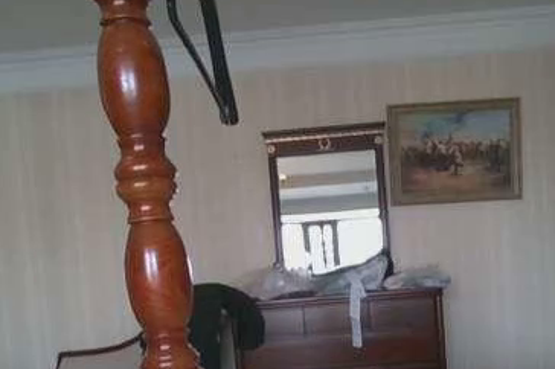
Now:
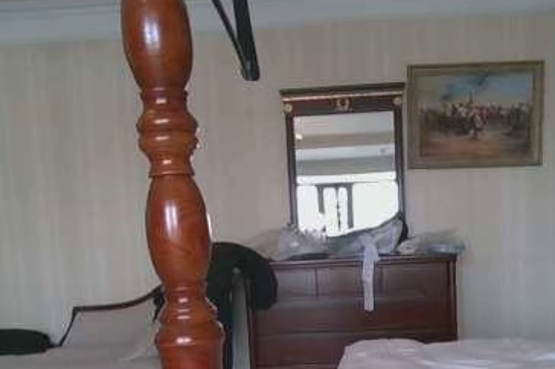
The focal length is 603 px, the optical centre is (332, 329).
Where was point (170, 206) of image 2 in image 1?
[149, 252]
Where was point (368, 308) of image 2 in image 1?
[356, 345]
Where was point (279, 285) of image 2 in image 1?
[267, 325]
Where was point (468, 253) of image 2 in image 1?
[454, 287]
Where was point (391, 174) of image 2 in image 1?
[374, 211]
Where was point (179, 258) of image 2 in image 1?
[159, 304]
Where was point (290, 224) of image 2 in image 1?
[276, 263]
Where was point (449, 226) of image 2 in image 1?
[434, 260]
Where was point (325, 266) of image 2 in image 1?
[312, 303]
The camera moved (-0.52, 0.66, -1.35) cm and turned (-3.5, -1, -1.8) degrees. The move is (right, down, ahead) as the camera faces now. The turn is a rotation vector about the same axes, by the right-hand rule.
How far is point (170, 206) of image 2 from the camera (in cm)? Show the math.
Same point in image 1: (149, 252)
Lens distortion: small
Corrected for the turn = (149, 252) rotated by (3.5, 1, 1.8) degrees = (162, 209)
Shift in x = 162 - 170 = -8 px, too small to triangulate
Depth by eye ~ 72.7 cm
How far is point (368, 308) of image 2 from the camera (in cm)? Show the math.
Same point in image 1: (356, 345)
Lens distortion: small
Corrected for the turn = (356, 345) rotated by (3.5, 1, 1.8) degrees = (367, 309)
Shift in x = 367 - 368 = -1 px, too small to triangulate
Depth by eye ~ 331.4 cm
